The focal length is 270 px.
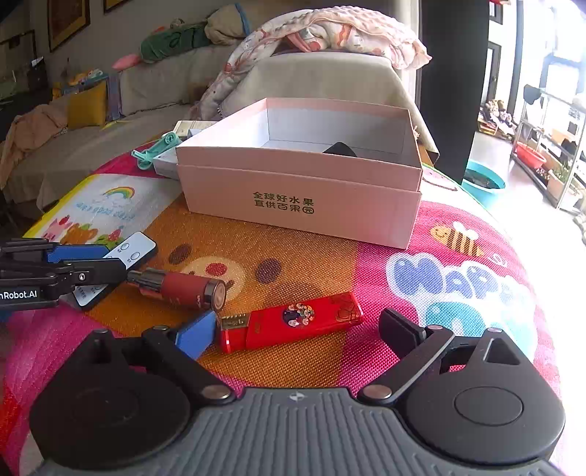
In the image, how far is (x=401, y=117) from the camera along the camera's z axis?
29.9cm

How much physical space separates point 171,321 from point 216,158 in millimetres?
125

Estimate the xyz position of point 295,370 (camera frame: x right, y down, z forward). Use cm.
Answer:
(-0.1, 6.5, 13.5)

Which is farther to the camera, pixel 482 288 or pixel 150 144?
pixel 150 144

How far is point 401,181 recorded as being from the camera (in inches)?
6.67

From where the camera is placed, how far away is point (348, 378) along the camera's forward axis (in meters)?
0.129

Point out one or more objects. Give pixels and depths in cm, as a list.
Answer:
- box [300,198]: 19.9 cm
- mat [458,286]: 17.0 cm
- tube [183,289]: 15.2 cm
- lighter [293,324]: 14.5 cm

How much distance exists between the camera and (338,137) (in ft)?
1.128

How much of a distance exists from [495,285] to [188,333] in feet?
0.689

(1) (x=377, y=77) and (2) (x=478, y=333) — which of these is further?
(1) (x=377, y=77)

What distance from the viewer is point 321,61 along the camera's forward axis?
38.5 centimetres

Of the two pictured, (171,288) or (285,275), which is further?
(285,275)

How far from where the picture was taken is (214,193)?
0.725 ft

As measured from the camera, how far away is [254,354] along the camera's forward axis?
0.142m

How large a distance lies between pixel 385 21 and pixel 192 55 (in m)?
0.956

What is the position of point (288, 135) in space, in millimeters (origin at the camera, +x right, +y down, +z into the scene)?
(-11, -158, 364)

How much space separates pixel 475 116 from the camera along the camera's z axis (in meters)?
0.765

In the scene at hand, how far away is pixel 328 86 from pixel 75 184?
0.940m
